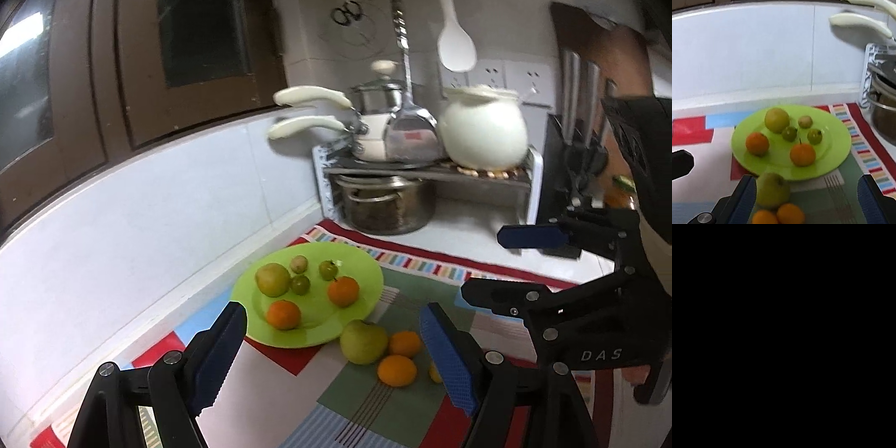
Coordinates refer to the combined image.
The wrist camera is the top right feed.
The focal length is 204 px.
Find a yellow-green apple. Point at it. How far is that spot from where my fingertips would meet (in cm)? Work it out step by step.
Where the fingertips would meet: at (808, 178), depth ~ 12.9 cm
Yellow-green apple: at (777, 119), depth ~ 37.9 cm
Ahead = object depth - fingertip depth = 37.9 - 12.9 = 25.0 cm
Right of the fingertips ~ -5.7 cm
Down from the fingertips ~ -4.1 cm
Total distance = sqrt(ahead**2 + right**2 + down**2) = sqrt(25.0**2 + (-5.7)**2 + (-4.1)**2) = 26.0 cm
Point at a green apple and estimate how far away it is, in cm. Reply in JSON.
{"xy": [772, 190], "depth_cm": 24.0}
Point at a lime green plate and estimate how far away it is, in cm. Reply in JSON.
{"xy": [836, 153], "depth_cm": 34.0}
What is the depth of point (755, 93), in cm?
44.8
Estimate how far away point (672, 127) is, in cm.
39.2
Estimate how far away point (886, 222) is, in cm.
7.4
